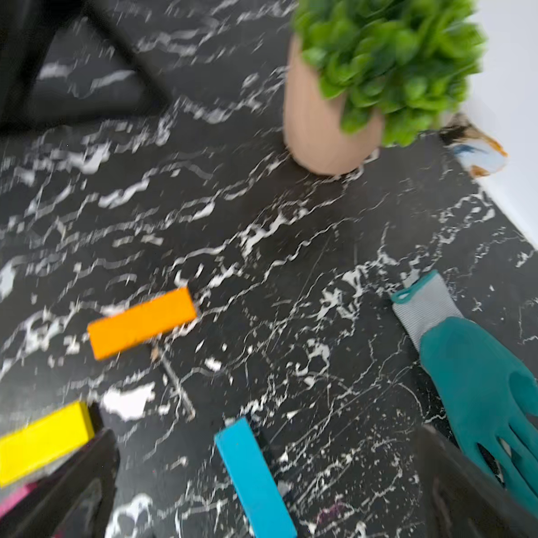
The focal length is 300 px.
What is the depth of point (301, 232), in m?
0.34
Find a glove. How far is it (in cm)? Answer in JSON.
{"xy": [488, 389], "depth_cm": 29.0}
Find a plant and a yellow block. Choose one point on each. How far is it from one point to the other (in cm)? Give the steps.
Plant: pixel (396, 53), depth ≈ 20.4 cm
Yellow block: pixel (31, 447), depth ≈ 22.2 cm
Offset across the image ≈ 36.8 cm
Depth offset = 22.2 - 20.4 = 1.8 cm
Straight-line distance = √(offset across the image² + depth offset²) = √(36.8² + 1.8²) = 36.8 cm
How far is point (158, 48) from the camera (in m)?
0.39
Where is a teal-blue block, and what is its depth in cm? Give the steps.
Pixel: (249, 473)
Opposite edges: (236, 491), (271, 476)
Size in pixels = √((271 - 236)² + (491 - 476)²) = 38 px
Physical size ≈ 2.9 cm
Distance from the camera = focal length · physical size / size in pixels = 300 · 2.9 / 38 = 22.9 cm
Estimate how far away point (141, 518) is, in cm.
23.2
